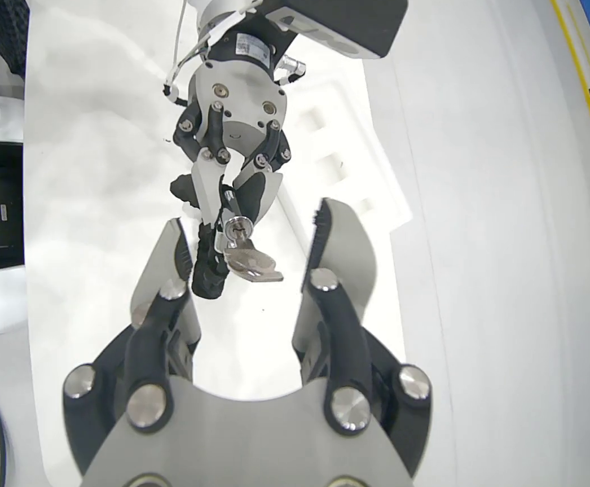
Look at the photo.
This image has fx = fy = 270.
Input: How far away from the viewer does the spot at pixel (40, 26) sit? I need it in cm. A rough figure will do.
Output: 32 centimeters
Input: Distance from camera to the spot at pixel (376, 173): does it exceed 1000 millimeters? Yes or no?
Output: No
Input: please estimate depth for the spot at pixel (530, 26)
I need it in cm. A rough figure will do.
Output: 180 centimeters
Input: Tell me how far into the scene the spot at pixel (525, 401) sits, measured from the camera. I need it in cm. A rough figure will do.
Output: 155 centimeters
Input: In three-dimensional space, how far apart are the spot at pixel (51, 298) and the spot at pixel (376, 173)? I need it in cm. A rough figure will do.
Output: 56 centimeters
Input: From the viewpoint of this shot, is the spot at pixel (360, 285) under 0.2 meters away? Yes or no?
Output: Yes
